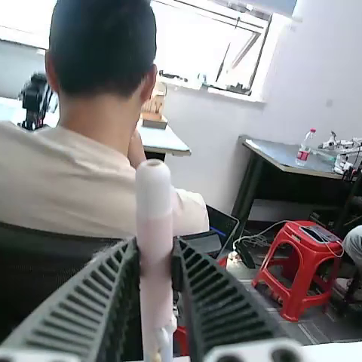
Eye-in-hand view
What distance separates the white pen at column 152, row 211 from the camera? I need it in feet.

about 0.4 feet

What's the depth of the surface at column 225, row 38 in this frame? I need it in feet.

about 7.0 feet

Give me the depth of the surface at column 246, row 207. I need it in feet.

about 8.2 feet

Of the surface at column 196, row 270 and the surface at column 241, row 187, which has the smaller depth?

the surface at column 196, row 270

